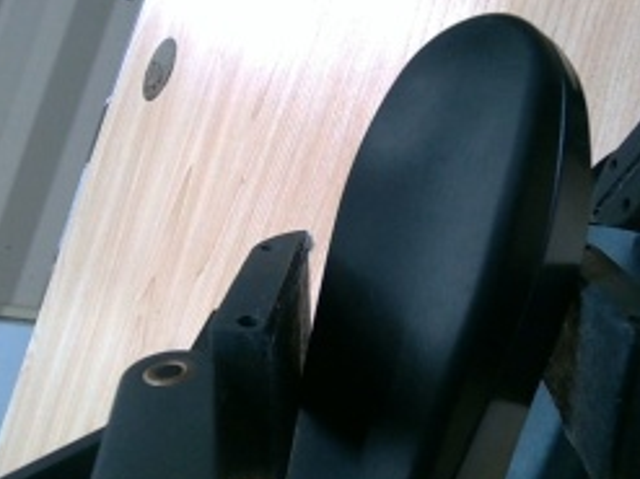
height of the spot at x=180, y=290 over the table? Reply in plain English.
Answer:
The spot at x=180, y=290 is 0.000 m above the table.
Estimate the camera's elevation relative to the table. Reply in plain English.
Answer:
The camera is 0.155 m above the table.
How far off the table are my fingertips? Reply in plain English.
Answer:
To bring its tips level with the table, the hand must descend 0.069 m.
